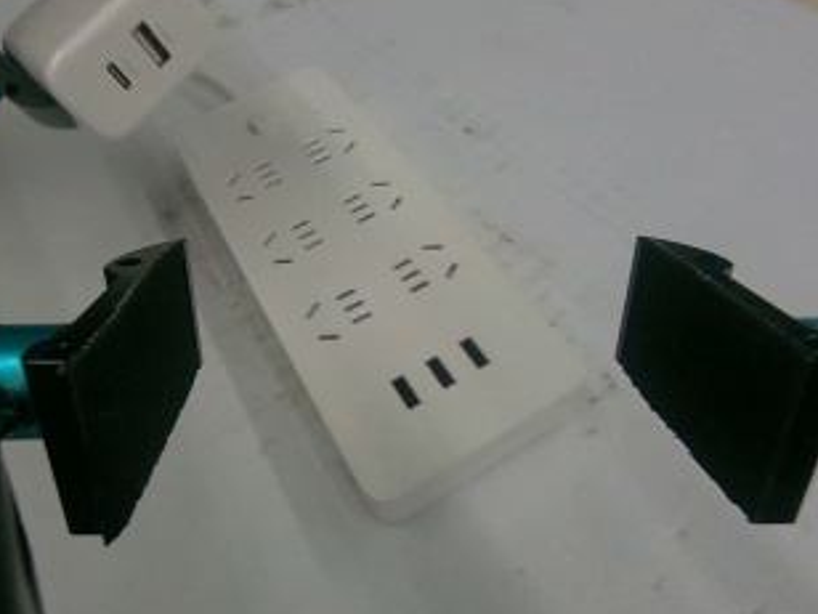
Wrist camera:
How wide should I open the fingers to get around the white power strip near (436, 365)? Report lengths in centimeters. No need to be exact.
8 centimeters

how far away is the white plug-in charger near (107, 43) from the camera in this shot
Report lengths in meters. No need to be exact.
0.16 meters

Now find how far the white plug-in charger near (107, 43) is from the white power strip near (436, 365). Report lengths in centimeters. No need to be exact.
14 centimeters

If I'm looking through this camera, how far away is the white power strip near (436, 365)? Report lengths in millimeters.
201 millimeters

